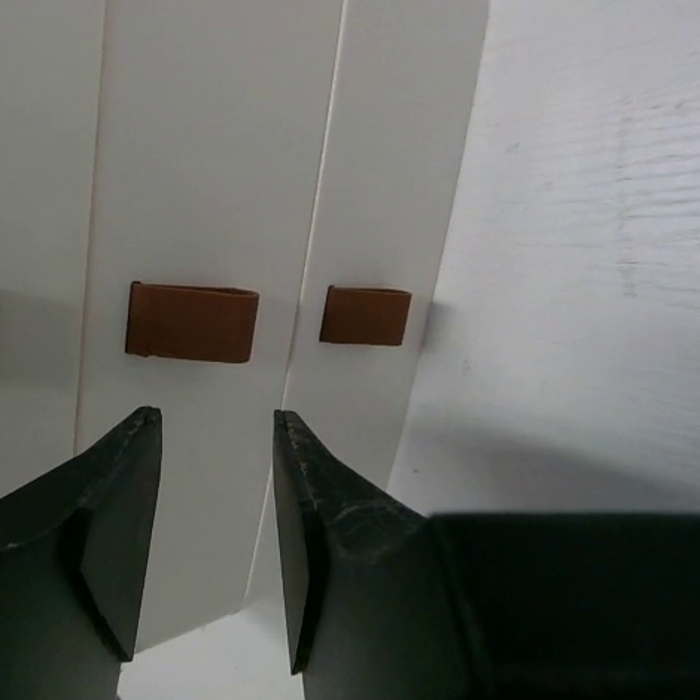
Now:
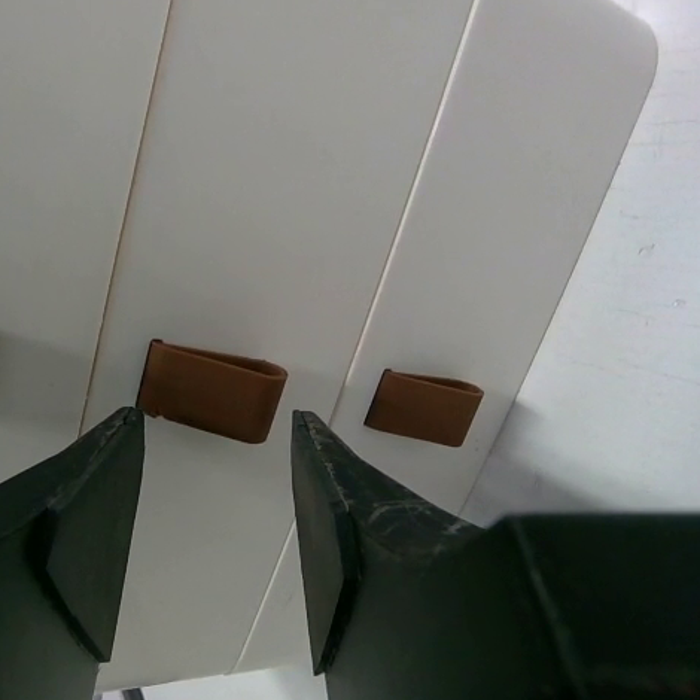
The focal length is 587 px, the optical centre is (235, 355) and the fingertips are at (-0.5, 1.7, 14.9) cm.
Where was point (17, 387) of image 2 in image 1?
[16, 345]
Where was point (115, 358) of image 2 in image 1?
[101, 303]
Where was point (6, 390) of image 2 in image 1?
[8, 349]
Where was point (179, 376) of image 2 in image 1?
[162, 313]
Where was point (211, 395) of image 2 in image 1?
[195, 325]
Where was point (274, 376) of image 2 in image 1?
[249, 294]
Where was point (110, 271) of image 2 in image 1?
[88, 220]
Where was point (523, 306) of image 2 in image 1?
[426, 213]
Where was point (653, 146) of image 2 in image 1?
[499, 65]
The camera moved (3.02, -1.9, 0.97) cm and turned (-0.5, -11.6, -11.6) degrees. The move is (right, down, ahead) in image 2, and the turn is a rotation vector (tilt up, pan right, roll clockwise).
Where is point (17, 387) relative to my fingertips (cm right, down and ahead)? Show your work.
Match in image 1: (16, 345)
Lens distortion: small
Corrected for the turn = (16, 345) rotated by (0.5, 11.6, 11.6) degrees = (149, 311)
Disparity in x = 149 - 17 = 132 px
Pixels from centre = 149 - 235 = -86 px
Depth = (focal length * move right - pixels from centre * move ahead) / disparity = (587 * 3.02 - (-86) * 0.97) / 132 = (1772.74 - (-83.42)) / 132 = 1856.16 / 132 = 14.1 cm
Right of the camera = (x - centre x) * depth / focal length = (17 - 235) * 14.1 / 587 = -5.2 cm
Down from the camera = (y - centre y) * depth / focal length = (387 - 355) * 14.1 / 587 = 0.8 cm
From the fingertips = (right, down, depth) - fingertips = (-5.2, 0.8, 14.1) - (-0.5, 1.7, 14.9) = (-4.7, -0.9, -0.8) cm
If I closed now, would that point be between the fingertips? maybe
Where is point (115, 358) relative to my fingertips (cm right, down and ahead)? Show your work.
Match in image 1: (101, 303)
Lens distortion: small
Corrected for the turn = (101, 303) rotated by (0.5, 11.6, 11.6) degrees = (235, 286)
Disparity in x = 235 - 115 = 120 px
Pixels from centre = 235 - 235 = 0 px
Depth = (focal length * move right - pixels from centre * move ahead) / disparity = (587 * 3.02 - 0 * 0.97) / 120 = (1772.74 - 0) / 120 = 1772.74 / 120 = 14.8 cm
Right of the camera = (x - centre x) * depth / focal length = (115 - 235) * 14.8 / 587 = -3.0 cm
Down from the camera = (y - centre y) * depth / focal length = (358 - 355) * 14.8 / 587 = 0.1 cm
From the fingertips = (right, down, depth) - fingertips = (-3.0, 0.1, 14.8) - (-0.5, 1.7, 14.9) = (-2.5, -1.6, -0.1) cm
If I closed now, would that point be between the fingertips? maybe
